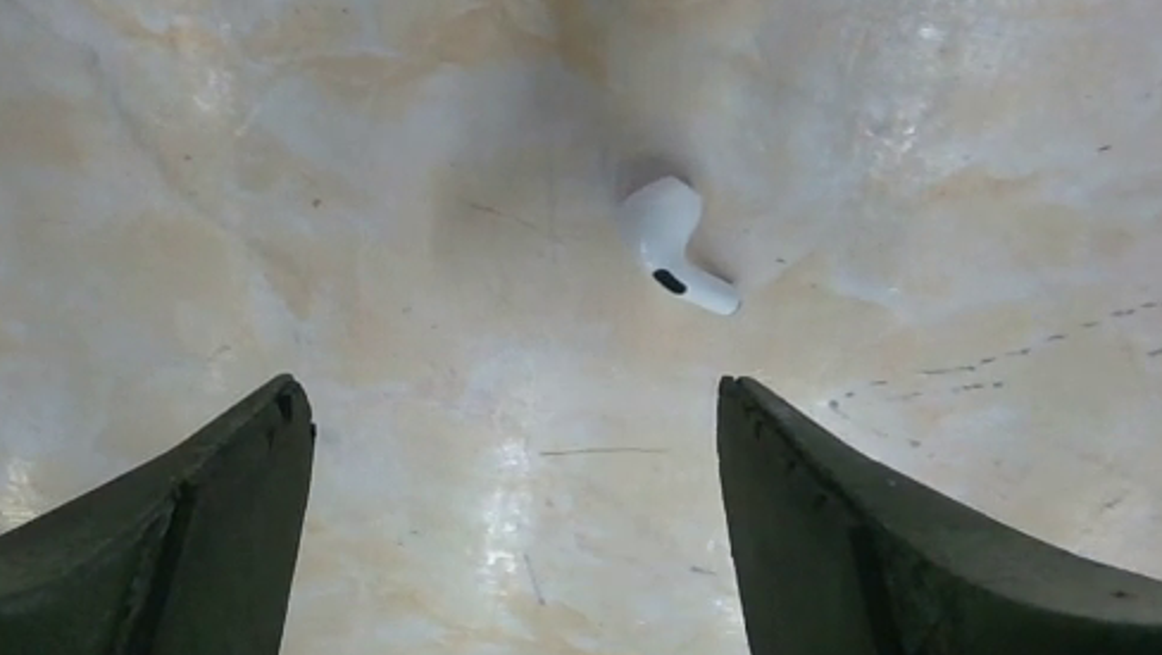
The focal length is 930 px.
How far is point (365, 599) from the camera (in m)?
0.244
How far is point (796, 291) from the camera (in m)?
0.179
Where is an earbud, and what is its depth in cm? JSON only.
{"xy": [658, 215], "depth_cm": 17.2}
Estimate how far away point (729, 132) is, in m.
0.163
